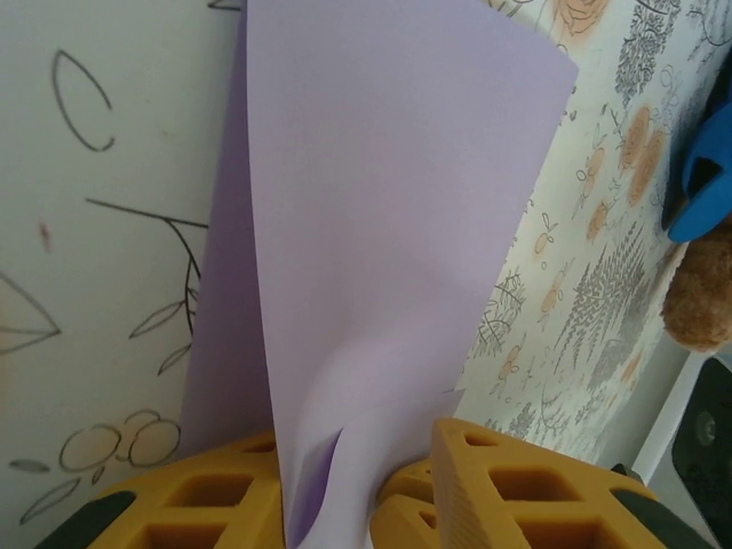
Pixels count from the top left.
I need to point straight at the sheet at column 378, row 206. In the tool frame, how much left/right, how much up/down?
It's 0.1 inches right and 1.7 inches up in the gripper's frame.
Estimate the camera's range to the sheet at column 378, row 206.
Looks like 3.7 inches.
